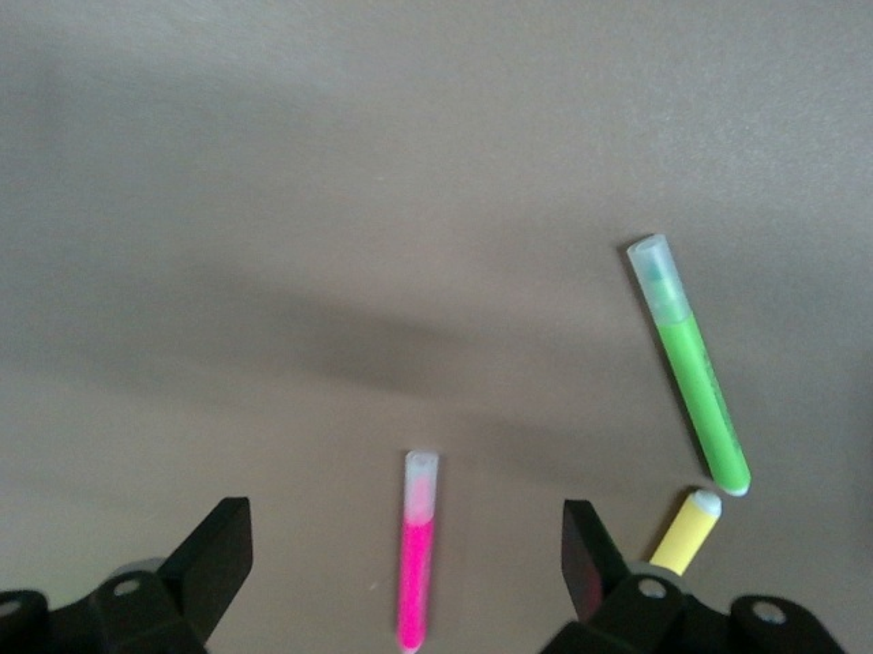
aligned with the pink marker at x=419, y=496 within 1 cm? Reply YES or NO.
NO.
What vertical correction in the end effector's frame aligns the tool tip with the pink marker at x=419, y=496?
Down 2.9 cm.
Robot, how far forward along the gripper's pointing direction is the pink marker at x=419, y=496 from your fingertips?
9.8 cm.
